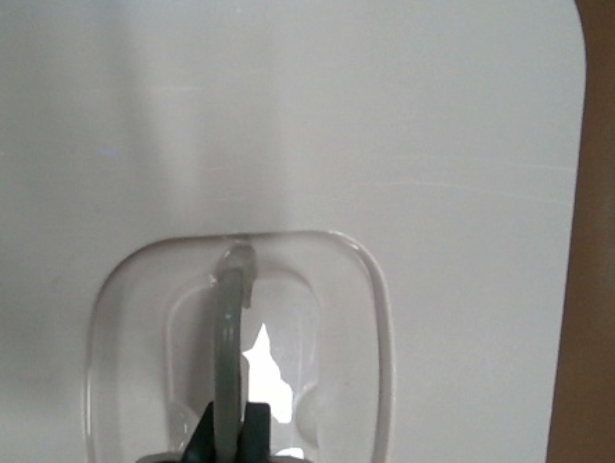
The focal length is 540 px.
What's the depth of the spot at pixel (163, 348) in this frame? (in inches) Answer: Relative to the camera, the spot at pixel (163, 348) sits at a depth of 6.7 inches.
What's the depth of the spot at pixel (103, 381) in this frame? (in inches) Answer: Relative to the camera, the spot at pixel (103, 381) sits at a depth of 6.6 inches.
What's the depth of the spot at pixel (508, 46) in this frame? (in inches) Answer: Relative to the camera, the spot at pixel (508, 46) sits at a depth of 7.1 inches.
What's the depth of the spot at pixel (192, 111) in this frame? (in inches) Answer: Relative to the camera, the spot at pixel (192, 111) sits at a depth of 6.4 inches.
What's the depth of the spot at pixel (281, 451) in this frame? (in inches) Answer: Relative to the camera, the spot at pixel (281, 451) sits at a depth of 7.1 inches.
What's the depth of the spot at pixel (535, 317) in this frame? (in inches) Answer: Relative to the camera, the spot at pixel (535, 317) sits at a depth of 8.4 inches.
